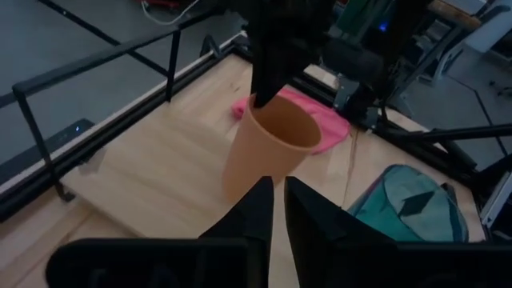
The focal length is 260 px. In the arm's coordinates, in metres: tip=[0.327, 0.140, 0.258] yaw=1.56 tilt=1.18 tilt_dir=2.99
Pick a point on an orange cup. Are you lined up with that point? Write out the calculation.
Orange cup: at (268, 152)
Spot straight below the gripper: below the picture
Offset right in the picture ≈ 0.027 m
Offset up in the picture ≈ 0.109 m
Picture right, in the arm's axes = (cos(yaw), sin(yaw)) = (cos(1.56), sin(1.56)) = (0.011, 1.000)
Picture up, in the arm's axes = (-sin(yaw), cos(yaw)) = (-1.000, 0.011)
Move = offset right × picture right + offset up × picture up = 0.027 × (0.011, 1.000) + 0.109 × (-1.000, 0.011) = (-0.109, 0.028) m
Goal = tip + move = (0.327, 0.140) + (-0.109, 0.028) = (0.218, 0.168) m
Distance to move = √((-0.109)² + 0.028²) = 0.113 m
Lined up (within 0.02 m)? 0.113 ≥ 0.02, so no
